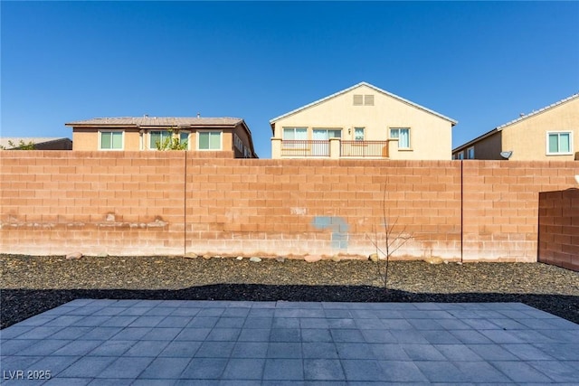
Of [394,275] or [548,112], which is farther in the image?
[548,112]

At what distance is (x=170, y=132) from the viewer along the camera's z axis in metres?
18.2

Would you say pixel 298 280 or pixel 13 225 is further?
pixel 13 225

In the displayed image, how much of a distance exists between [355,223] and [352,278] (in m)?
1.87

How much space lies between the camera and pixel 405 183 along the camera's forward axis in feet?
27.6

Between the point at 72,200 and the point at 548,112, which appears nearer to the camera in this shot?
the point at 72,200

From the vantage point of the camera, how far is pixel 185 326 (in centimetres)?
433

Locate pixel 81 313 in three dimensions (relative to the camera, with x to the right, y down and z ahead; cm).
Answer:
(-331, 192, 483)

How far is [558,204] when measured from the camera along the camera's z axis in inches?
306

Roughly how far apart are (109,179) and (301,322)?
688cm

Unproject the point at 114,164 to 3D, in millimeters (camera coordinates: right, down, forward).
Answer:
(-4869, -805, 8414)

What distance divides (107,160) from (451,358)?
896 cm

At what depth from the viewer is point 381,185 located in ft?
27.6

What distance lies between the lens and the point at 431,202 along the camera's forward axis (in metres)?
8.36

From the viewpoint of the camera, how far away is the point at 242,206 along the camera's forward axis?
841 centimetres

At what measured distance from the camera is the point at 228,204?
8.41 metres

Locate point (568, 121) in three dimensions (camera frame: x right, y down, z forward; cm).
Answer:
(1577, -404, 1709)

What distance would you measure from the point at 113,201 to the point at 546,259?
38.7ft

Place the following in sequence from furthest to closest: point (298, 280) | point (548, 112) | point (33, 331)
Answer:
point (548, 112) → point (298, 280) → point (33, 331)

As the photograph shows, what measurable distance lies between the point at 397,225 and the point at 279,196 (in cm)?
336

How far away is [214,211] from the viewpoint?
8.38m

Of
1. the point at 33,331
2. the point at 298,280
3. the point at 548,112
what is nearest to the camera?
the point at 33,331

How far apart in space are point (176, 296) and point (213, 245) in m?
2.59
